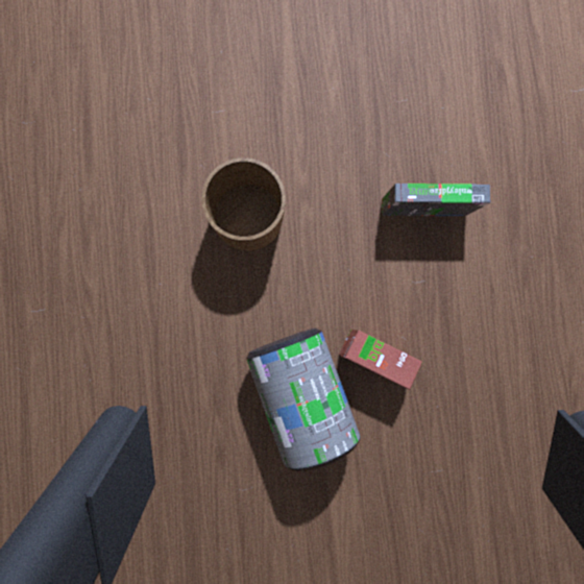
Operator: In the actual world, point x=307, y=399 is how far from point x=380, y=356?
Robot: 83 millimeters
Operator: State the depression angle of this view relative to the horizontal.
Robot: 86°
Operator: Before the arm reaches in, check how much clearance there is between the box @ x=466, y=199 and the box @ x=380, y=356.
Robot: 121 millimeters
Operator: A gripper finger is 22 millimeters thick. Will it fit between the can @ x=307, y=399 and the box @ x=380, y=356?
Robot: No
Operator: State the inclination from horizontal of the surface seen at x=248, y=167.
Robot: 89°
